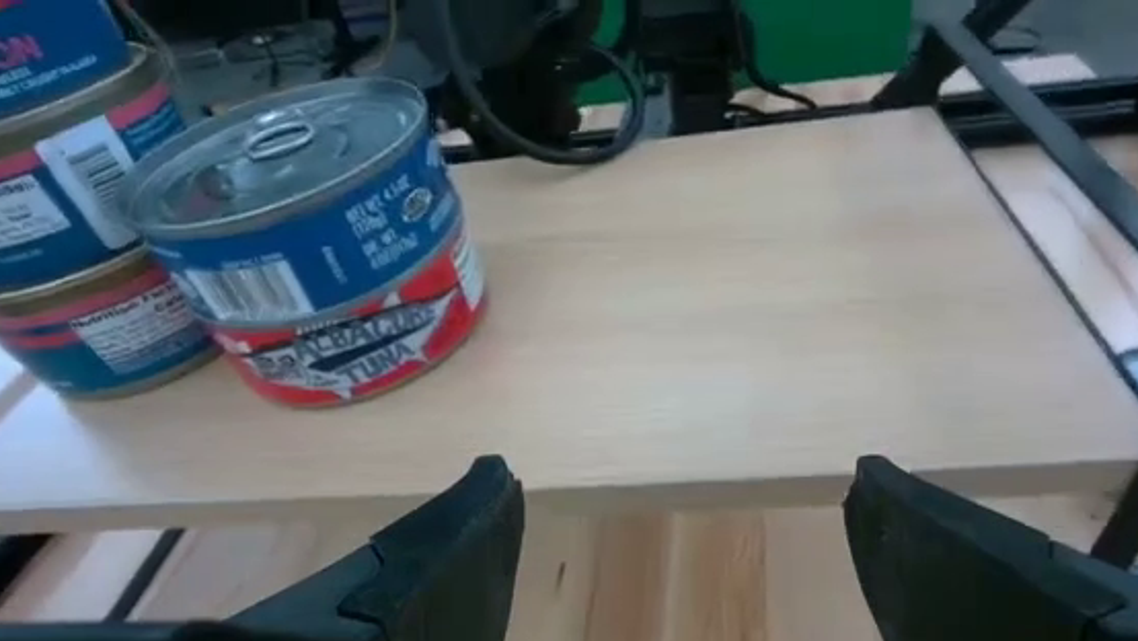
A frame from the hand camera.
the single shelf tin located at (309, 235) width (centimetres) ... 7.2
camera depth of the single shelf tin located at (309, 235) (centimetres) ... 15.3
